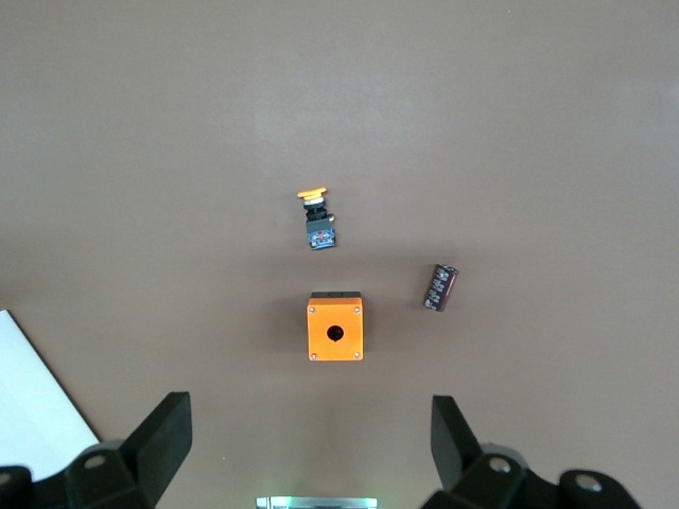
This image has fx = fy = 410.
[request] Can you tell how far pixel (608, 320) is from the camera?
A) 0.592m B) 0.319m
[reply] A
[request] Give the depth of pixel (590, 198) relative to the camera.
A) 1.261m B) 1.897m C) 0.839m D) 0.558m
[reply] D
[request] Estimate the camera's range to pixel (53, 54).
A) 0.274m B) 0.141m C) 0.531m
[reply] C
[request] Need depth of pixel (115, 369) from the camera.
A) 0.332m B) 0.620m
[reply] B
[request] depth of pixel (388, 425)
A) 0.956m B) 1.446m C) 0.418m D) 0.633m
[reply] D
[request] how far between pixel (608, 320) and pixel (53, 54)
A) 1.480m B) 0.846m C) 2.590m D) 0.484m
[reply] B
[request] What depth does the camera see pixel (81, 115) at?
A) 0.546m B) 0.321m C) 0.189m
[reply] A
[request] Let me check the distance from pixel (81, 115) to pixel (218, 376).
A) 0.214m B) 0.414m
[reply] B
